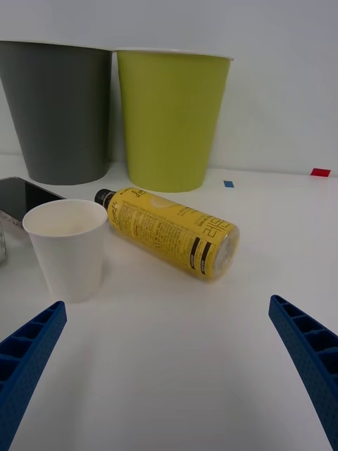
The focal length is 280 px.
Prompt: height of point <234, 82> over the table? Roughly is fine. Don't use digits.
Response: Nineteen centimetres.

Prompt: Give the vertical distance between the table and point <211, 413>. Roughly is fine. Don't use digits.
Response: Zero centimetres.

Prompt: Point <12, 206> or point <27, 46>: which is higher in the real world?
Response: Point <27, 46>.

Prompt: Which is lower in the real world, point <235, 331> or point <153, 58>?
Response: Point <235, 331>.

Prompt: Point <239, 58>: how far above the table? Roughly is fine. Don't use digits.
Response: Twenty-three centimetres.

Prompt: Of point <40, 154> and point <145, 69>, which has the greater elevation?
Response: Point <145, 69>.

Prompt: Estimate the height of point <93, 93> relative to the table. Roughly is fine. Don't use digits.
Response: Sixteen centimetres.

